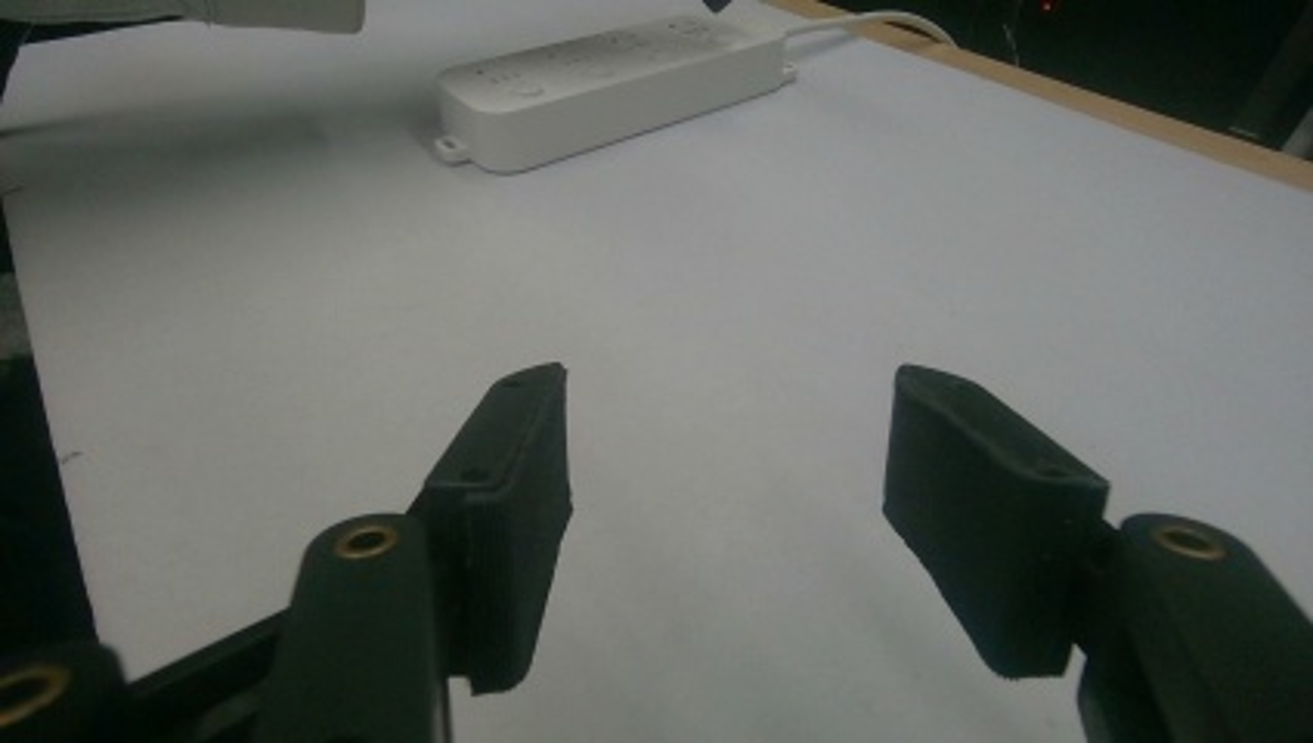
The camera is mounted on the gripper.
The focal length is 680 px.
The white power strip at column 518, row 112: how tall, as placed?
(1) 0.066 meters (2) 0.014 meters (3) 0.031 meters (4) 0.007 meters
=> 3
